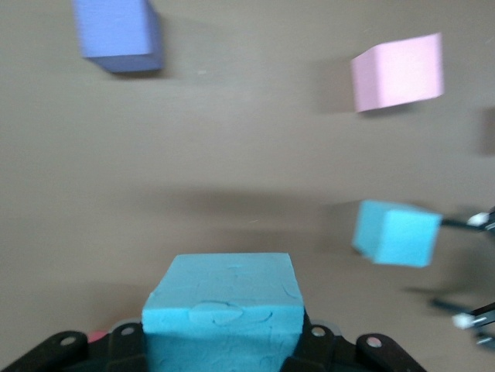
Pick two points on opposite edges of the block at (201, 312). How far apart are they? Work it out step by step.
Physical size ~ 5.9 cm
Edges: (142, 312), (303, 312)
Size in the image = 303 - 142 = 161 px
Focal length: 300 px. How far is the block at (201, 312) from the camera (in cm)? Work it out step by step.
Depth = focal length * physical size / size in the image = 300 * 5.9 / 161 = 11.0 cm
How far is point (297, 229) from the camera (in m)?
0.370
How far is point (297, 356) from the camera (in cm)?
9.7
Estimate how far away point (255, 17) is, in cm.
32.4
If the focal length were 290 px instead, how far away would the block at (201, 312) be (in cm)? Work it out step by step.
Depth = focal length * physical size / size in the image = 290 * 5.9 / 161 = 10.6 cm
